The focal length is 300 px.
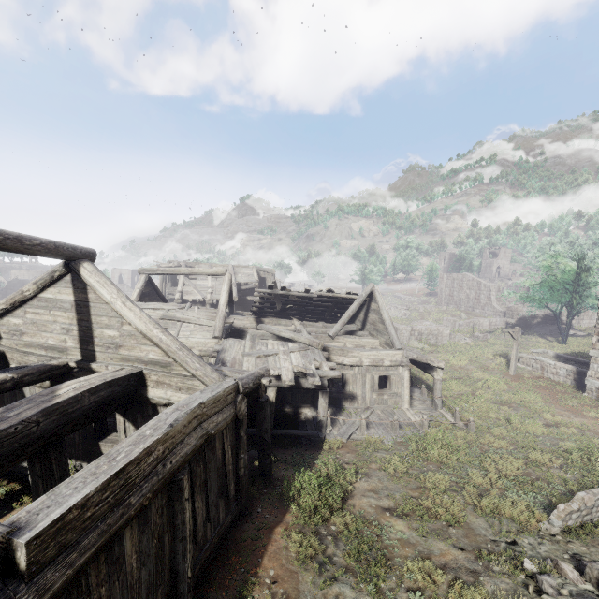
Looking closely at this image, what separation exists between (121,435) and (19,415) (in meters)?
3.34

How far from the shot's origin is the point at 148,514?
4145 mm

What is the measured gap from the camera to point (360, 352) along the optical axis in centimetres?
1515

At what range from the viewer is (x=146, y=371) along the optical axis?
699 cm

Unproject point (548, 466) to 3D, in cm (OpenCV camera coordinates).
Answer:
(868, 581, 1042)

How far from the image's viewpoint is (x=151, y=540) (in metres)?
4.22

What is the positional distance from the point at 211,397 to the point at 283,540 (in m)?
3.77

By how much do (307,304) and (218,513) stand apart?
51.1 feet

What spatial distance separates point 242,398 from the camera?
6.87 m

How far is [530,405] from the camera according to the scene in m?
16.5

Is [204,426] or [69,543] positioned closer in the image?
[69,543]

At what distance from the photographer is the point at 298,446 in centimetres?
1195

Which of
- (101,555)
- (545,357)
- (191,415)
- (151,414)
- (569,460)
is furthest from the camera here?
(545,357)

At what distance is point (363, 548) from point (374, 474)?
3.48 metres

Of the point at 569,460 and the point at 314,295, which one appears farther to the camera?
the point at 314,295

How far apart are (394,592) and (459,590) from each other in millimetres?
1135

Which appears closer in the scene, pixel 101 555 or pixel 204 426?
pixel 101 555

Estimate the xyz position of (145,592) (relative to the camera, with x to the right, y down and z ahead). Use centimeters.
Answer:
(-213, 407, 415)

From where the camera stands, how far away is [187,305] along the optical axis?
15.8 m

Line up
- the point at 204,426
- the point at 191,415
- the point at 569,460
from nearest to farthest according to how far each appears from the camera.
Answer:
the point at 191,415 → the point at 204,426 → the point at 569,460

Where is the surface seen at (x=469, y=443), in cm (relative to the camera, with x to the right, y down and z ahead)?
(709, 600, 1251)

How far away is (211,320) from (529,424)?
16266 mm

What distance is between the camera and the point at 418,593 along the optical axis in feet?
17.5
